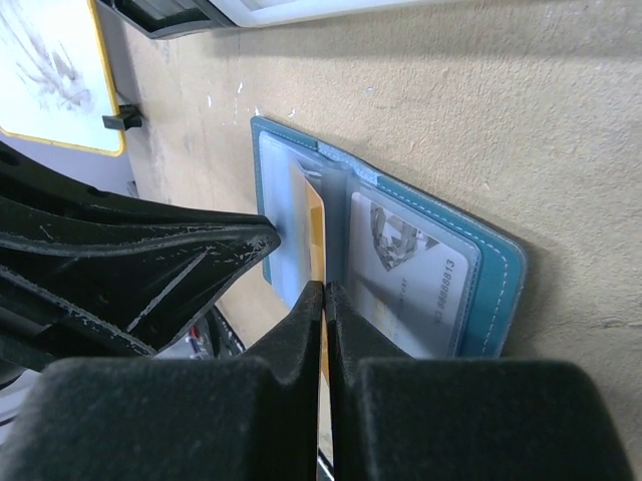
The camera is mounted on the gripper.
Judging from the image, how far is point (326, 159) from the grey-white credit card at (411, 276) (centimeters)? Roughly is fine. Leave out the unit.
6
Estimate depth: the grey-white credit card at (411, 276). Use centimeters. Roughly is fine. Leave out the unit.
13
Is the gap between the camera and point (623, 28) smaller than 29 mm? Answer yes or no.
no
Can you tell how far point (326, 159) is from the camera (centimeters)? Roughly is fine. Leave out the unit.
16
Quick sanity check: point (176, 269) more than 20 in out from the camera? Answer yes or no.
no
